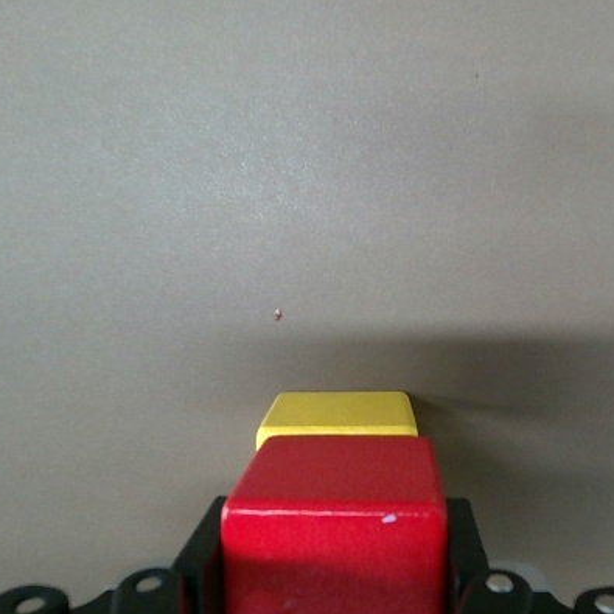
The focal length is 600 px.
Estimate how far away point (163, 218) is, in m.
0.22
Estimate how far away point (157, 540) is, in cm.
23.2
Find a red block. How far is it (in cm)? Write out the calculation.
Pixel: (333, 521)
Edges: (223, 551), (445, 551)
Span in the image = 445 - 223 = 222 px
Actual span ≈ 4.9 cm
Distance = focal length × actual span / span in the image = 600 × 4.9 / 222 = 13.2 cm
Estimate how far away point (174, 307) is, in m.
0.22
